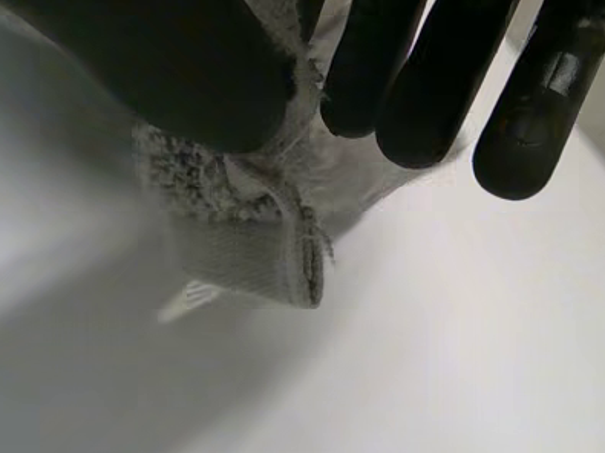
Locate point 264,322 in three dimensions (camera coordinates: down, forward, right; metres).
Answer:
(0.041, 0.264, -0.016)

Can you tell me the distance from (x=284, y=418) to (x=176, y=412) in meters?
0.046

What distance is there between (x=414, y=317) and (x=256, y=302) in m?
0.097

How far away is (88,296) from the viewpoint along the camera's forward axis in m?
0.222

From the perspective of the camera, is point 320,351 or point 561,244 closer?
point 320,351

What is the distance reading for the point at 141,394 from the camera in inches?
8.56

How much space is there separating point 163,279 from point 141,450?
0.065 m

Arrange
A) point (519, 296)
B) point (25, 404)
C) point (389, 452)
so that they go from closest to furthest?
point (25, 404) → point (389, 452) → point (519, 296)

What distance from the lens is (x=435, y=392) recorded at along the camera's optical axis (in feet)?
1.000

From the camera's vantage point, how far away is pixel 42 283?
0.704 feet

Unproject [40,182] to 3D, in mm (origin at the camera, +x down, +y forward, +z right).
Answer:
(-17, 232, -99)

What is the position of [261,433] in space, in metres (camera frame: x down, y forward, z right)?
(0.079, 0.238, -0.016)

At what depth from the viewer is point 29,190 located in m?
0.228

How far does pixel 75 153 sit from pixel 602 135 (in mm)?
588

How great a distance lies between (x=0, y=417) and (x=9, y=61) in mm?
144

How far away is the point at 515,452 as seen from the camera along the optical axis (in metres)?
0.320

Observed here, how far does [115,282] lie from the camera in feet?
0.759

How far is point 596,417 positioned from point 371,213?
7.84 inches

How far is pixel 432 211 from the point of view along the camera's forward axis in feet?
1.256

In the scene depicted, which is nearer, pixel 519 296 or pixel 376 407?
pixel 376 407

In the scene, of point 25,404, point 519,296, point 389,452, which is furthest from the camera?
point 519,296

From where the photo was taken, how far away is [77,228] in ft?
0.763

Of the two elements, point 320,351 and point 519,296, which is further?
point 519,296
